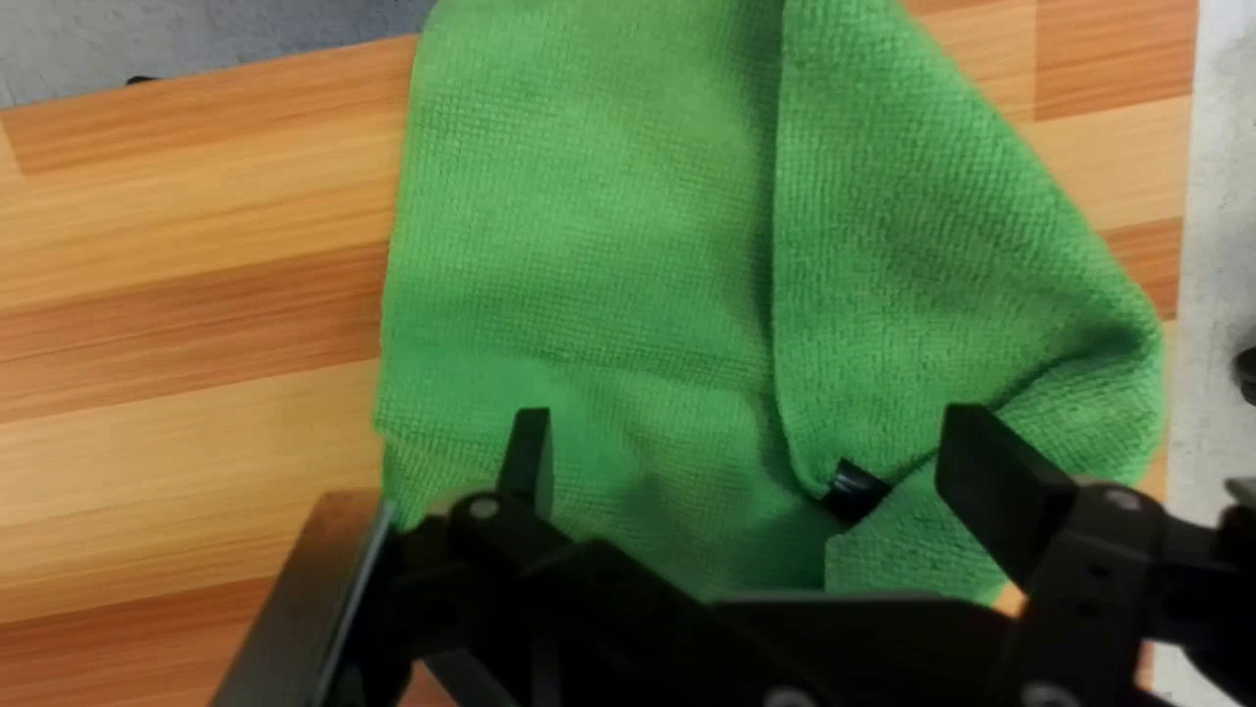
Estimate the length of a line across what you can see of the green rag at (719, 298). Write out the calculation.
True span ~ 17.2 cm
Opposite edges: (384, 298), (1146, 300)
Span in pixels = sqrt((1146 - 384)**2 + (300 - 298)**2) = 762 px
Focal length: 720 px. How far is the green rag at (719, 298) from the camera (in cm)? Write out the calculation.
Depth = focal length * true span / span in pixels = 720 * 17.2 / 762 = 16.3 cm
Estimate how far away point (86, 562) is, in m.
0.208
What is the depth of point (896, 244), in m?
0.163
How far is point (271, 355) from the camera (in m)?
0.190
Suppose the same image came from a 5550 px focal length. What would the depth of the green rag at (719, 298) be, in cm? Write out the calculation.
Depth = focal length * true span / span in pixels = 5550 * 17.2 / 762 = 125.3 cm
